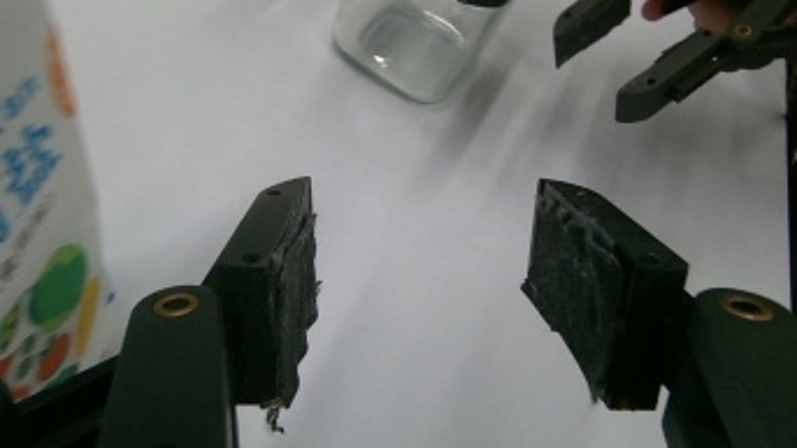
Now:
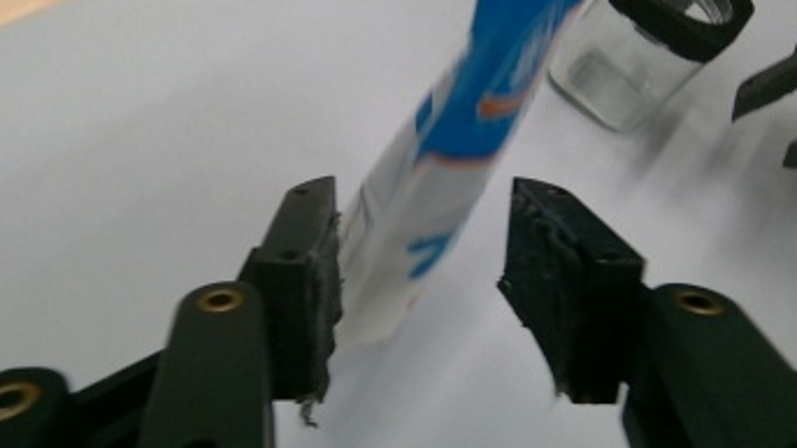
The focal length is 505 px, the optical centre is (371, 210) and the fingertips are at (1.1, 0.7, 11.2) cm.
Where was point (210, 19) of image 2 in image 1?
out of view
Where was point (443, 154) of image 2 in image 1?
out of view
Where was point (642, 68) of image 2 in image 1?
[443, 20]
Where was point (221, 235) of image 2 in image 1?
out of view
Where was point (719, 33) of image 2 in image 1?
out of view
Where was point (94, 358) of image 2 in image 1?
out of view
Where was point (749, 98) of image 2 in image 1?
[568, 36]
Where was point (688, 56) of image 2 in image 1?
[476, 2]
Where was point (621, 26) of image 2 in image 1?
out of view
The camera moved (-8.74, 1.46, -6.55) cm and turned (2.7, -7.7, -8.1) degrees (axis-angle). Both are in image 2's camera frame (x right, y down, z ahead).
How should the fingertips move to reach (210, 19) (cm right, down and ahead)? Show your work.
In image 1: out of view, so can't triangulate
Estimated depth ≈ 28.8 cm
Right of the camera ≈ -9.3 cm
Down from the camera ≈ -11.0 cm
Offset = (right, down, depth) − fingertips = (-9.3, -11.0, 28.8) − (1.1, 0.7, 11.2) = (-10.4, -11.7, 17.6) cm
If I closed now, would that point be between the fingertips? no
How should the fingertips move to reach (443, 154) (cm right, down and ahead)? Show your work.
In image 1: out of view, so can't triangulate
Estimated depth ≈ 13.3 cm
Right of the camera = (x − centre x) × depth ÷ focal length = (443 − 371) × 13.3 ÷ 505 = 1.9 cm
Down from the camera = (y − centre y) × depth ÷ focal length = (154 − 210) × 13.3 ÷ 505 = -1.5 cm
Offset = (right, down, depth) − fingertips = (1.9, -1.5, 13.3) − (1.1, 0.7, 11.2) = (0.8, -2.2, 2.1) cm
If I closed now, would that point be between the fingertips? no
